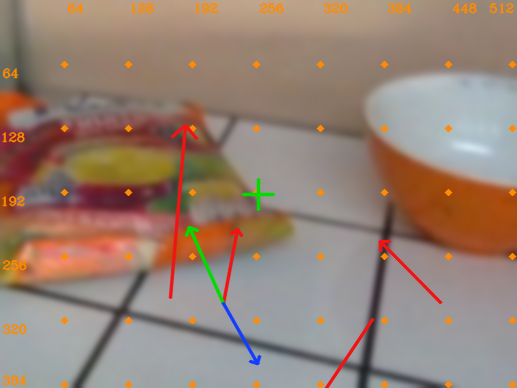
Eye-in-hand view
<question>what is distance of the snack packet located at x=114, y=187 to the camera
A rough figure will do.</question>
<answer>approx. 0.35 m</answer>
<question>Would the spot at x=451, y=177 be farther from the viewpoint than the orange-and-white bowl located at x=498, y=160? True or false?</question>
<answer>false</answer>
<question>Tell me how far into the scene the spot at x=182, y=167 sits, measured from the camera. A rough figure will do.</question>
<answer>approx. 0.37 m</answer>
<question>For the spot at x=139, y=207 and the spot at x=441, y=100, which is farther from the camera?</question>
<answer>the spot at x=441, y=100</answer>
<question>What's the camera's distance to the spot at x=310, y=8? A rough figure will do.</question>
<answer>approx. 0.49 m</answer>
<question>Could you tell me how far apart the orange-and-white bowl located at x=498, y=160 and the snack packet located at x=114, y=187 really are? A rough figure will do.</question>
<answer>approx. 0.19 m</answer>
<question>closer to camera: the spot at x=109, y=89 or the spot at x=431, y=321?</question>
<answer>the spot at x=431, y=321</answer>
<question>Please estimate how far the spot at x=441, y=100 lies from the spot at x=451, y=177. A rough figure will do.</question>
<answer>approx. 0.10 m</answer>
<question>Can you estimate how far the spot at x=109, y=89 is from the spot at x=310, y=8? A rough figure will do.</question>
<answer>approx. 0.15 m</answer>
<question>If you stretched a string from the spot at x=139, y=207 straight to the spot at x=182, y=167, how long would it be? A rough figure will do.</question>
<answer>approx. 0.04 m</answer>
